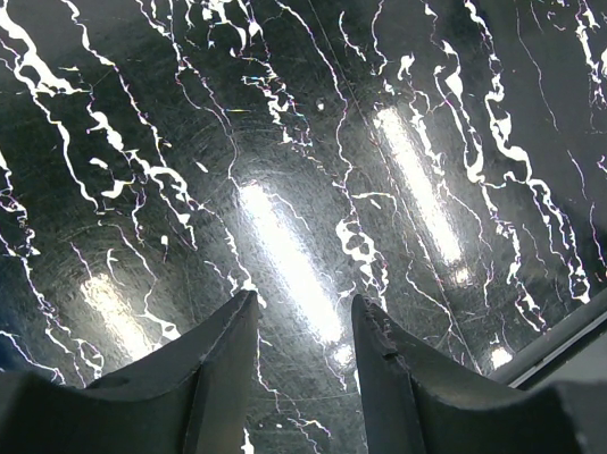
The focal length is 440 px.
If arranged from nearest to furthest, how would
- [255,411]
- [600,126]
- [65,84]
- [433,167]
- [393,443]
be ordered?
[393,443], [65,84], [255,411], [433,167], [600,126]

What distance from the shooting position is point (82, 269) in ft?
1.009

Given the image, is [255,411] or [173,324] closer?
[173,324]

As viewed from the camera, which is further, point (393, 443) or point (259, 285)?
point (259, 285)

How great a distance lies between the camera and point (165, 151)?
31.8 cm

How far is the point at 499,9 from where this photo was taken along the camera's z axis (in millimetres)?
384

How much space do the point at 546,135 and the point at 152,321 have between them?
37.8cm

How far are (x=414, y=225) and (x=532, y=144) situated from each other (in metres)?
0.140

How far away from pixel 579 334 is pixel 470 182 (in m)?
0.205

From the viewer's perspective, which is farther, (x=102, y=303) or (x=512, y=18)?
(x=512, y=18)

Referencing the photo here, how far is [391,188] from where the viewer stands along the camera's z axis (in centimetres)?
36.7

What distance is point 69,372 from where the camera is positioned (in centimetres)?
30.9

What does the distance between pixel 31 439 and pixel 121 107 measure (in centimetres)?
30.9

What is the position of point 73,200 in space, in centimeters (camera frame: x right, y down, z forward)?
(-15.7, -1.8, 30.3)

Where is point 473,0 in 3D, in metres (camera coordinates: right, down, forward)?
(0.143, -0.191, 0.377)

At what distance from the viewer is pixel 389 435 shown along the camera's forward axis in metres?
0.078

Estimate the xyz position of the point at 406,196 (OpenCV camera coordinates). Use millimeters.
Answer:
(86, -25, 372)

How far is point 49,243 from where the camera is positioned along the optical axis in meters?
0.301

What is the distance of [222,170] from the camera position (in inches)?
12.97

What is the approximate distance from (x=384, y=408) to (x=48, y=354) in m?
0.300

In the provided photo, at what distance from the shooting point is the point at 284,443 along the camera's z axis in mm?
357

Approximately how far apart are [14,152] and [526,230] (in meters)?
0.418

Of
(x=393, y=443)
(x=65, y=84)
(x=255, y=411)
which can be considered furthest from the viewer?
(x=255, y=411)
